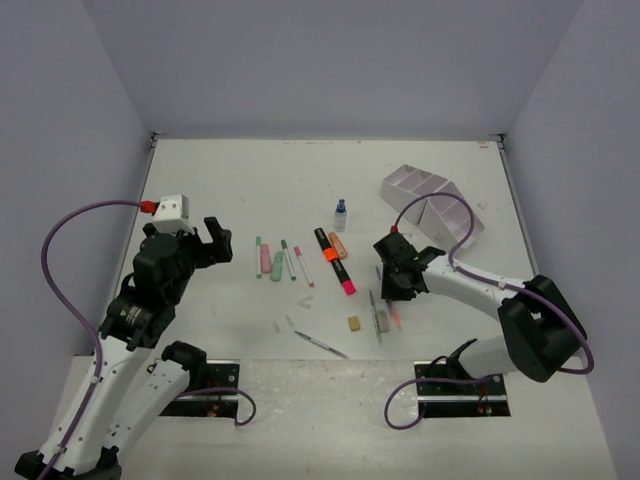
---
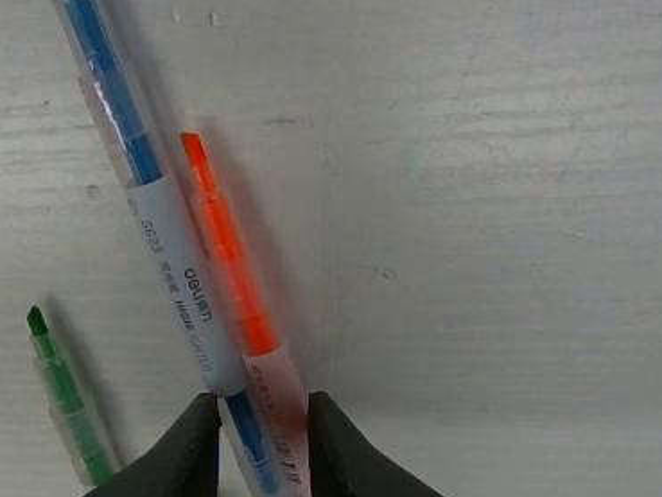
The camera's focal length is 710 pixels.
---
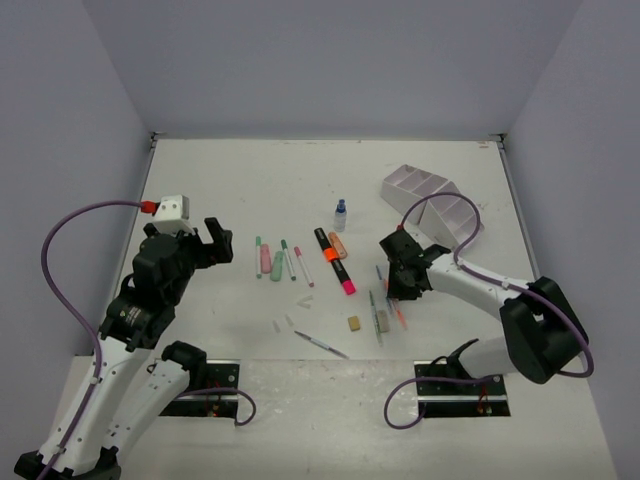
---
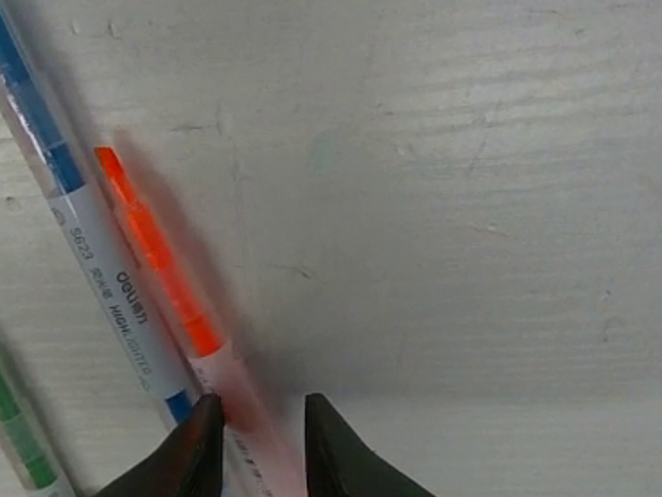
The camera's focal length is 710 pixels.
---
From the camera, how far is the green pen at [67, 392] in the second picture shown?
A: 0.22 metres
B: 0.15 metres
B
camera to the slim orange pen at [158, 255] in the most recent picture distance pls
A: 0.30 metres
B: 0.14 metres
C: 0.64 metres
B
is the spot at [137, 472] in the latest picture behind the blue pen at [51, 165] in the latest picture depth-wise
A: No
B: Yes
A
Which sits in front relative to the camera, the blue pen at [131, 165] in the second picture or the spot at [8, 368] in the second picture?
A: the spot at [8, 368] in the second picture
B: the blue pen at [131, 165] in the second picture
B
